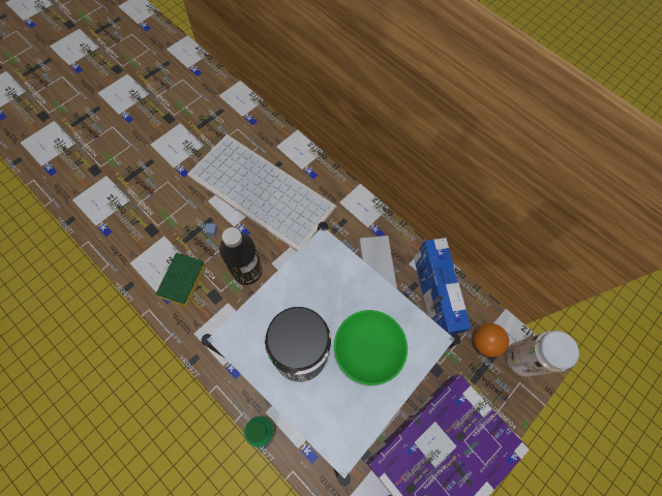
If you stretched a string from the bottle at [260, 431] straight to the box at [441, 286], how long would it be? No need to be exact. Don't use digits.
Answer:
Thirty-nine centimetres
In the actual world, the spot at pixel [224, 301] is how far from the jar at [542, 353]? No need to be exact. Don't use digits.
Answer:
Fifty-seven centimetres
Report the depth value at the bottle at [260, 431]. No need to be exact. Don't use digits.
Answer:
Sixty-five centimetres
Distance, the keyboard at [262, 192] to the spot at pixel [251, 242]? No need to be exact. Don't use digits.
Answer:
Twenty centimetres
